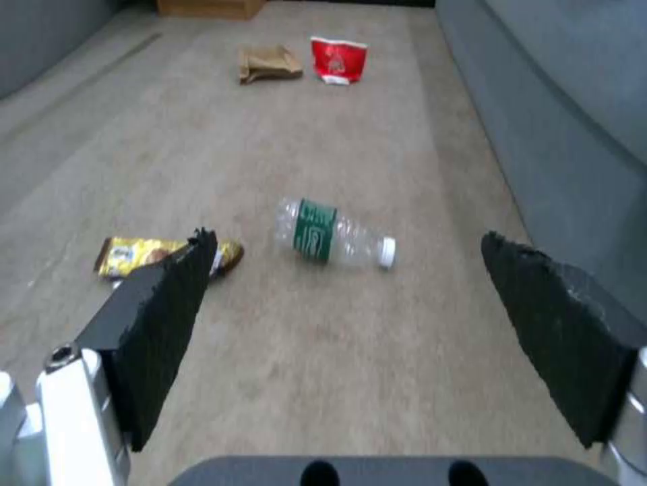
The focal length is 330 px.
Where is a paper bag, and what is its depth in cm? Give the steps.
Location: (268, 64)
Endpoints: (239, 66), (298, 60)
Size in the image = √((298 - 239)² + (66 - 60)²) = 59 px
Real size ≈ 16.9 cm
Depth = focal length × real size / size in the image = 330 × 16.9 / 59 = 94.5 cm
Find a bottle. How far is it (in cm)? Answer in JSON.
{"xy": [331, 232], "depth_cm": 46.2}
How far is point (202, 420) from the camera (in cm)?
35.2
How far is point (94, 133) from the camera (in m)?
0.759
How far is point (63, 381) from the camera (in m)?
0.061
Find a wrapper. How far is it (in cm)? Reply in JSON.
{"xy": [135, 252], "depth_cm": 48.9}
